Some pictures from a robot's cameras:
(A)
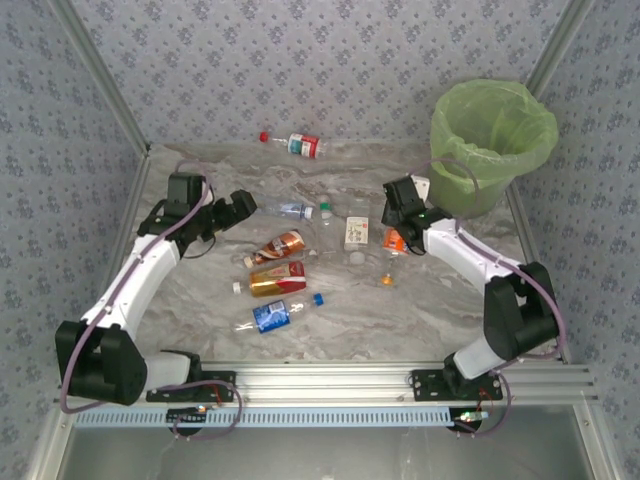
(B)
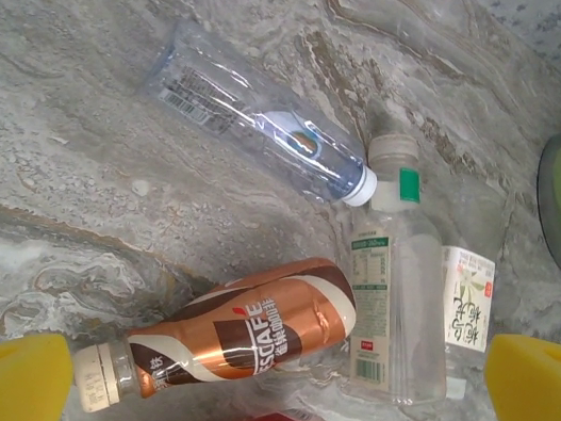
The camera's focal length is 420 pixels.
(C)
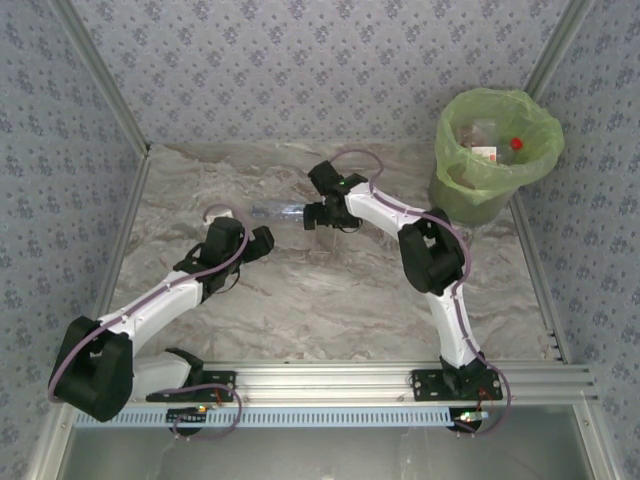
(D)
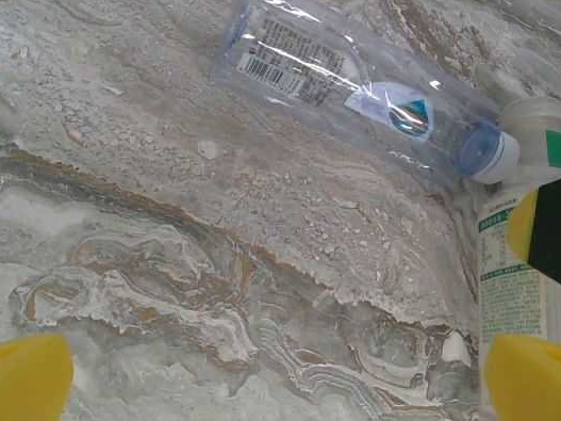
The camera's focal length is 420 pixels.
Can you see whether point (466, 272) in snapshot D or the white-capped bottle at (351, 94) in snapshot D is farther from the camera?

point (466, 272) in snapshot D

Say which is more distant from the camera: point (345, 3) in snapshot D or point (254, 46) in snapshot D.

point (345, 3) in snapshot D

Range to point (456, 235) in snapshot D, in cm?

approx. 26.5cm

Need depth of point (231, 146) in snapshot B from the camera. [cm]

approx. 30.1cm

